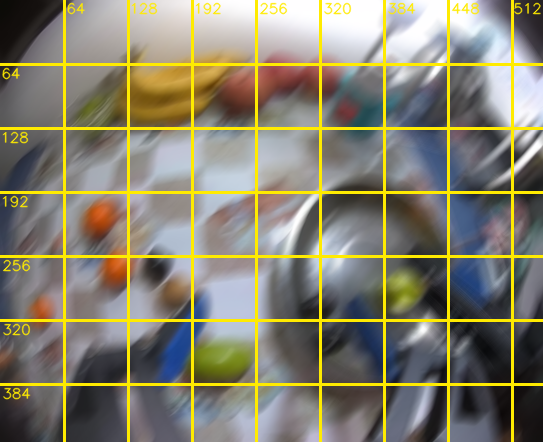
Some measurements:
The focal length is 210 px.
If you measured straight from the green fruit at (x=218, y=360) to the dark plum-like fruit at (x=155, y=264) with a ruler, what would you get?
approximately 10.3 cm
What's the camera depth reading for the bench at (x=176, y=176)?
approximately 22.1 cm
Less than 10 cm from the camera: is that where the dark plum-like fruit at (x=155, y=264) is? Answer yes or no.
no
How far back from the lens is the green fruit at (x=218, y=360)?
approximately 14.2 cm
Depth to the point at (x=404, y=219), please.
approximately 23.6 cm
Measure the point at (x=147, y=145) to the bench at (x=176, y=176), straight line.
approximately 8.7 cm
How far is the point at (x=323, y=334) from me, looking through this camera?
approximately 18.3 cm
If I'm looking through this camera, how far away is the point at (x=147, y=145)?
approximately 23.3 cm
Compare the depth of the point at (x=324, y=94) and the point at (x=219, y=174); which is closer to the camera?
the point at (x=219, y=174)
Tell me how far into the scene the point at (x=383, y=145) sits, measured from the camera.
approximately 29.2 cm
